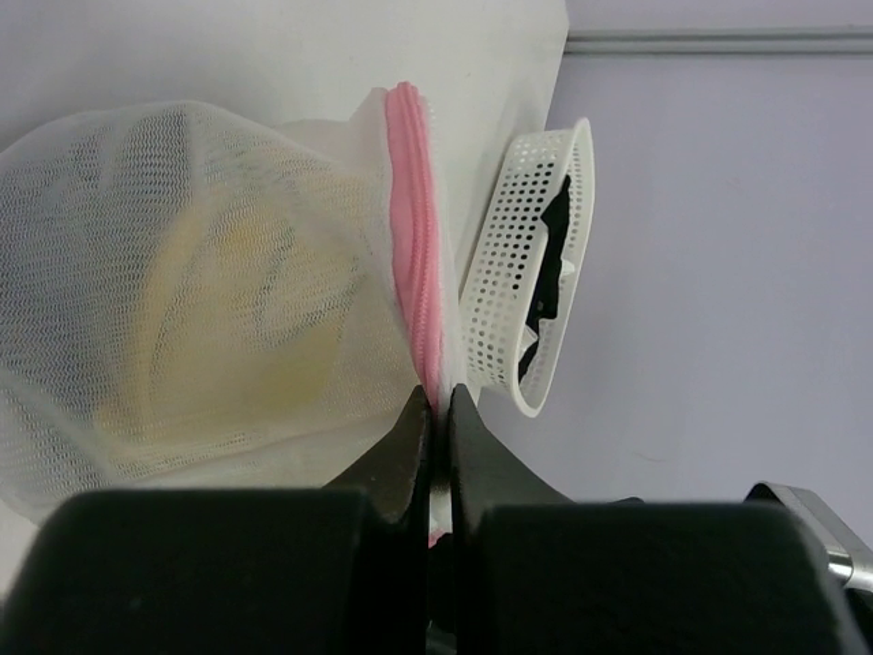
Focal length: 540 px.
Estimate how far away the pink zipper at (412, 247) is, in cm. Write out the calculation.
Actual size ≈ 1.2 cm
Opposite edges: (393, 248), (438, 246)
Apparent size = √((438 − 393)² + (248 − 246)²) = 45 px
Depth = focal length × actual size ÷ apparent size = 540 × 1.2 ÷ 45 = 14.4 cm
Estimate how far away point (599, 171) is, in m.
0.813
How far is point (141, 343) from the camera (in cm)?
19.8
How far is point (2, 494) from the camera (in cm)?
19.1
